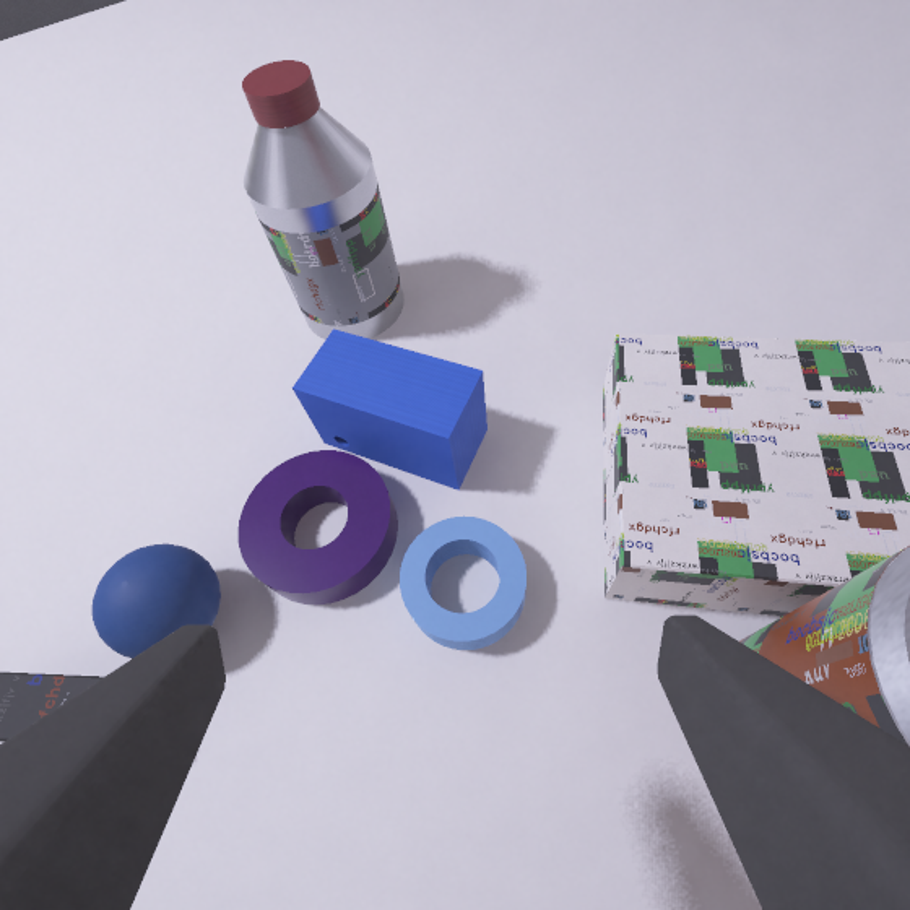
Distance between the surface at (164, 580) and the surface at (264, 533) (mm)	45 mm
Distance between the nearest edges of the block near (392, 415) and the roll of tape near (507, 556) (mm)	23 mm
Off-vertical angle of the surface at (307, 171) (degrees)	36 deg
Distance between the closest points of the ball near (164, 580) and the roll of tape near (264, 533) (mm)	12 mm
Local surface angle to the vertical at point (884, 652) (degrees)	45 deg
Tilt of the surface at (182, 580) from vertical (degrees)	39 deg
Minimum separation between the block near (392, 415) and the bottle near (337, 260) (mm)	36 mm
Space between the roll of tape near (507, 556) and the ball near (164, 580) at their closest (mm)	79 mm
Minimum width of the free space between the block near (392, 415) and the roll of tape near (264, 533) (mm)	9 mm
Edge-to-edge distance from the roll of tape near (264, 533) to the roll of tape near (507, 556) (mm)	12 mm
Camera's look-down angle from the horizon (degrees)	59 deg
